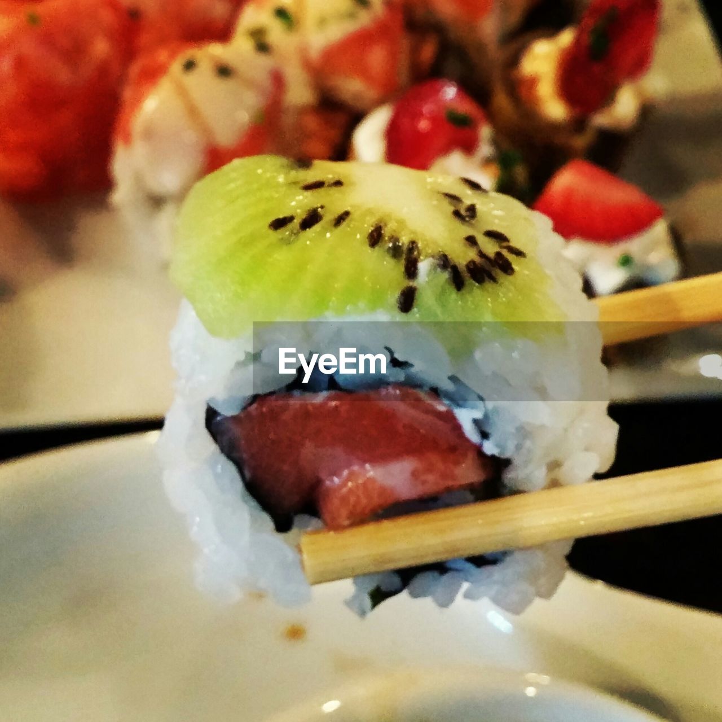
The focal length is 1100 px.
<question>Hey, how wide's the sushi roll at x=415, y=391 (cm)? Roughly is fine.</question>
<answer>4 centimeters</answer>
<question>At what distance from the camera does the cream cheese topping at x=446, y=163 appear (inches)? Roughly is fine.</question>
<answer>7 inches</answer>
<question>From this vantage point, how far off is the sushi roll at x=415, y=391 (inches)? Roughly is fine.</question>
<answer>4 inches</answer>
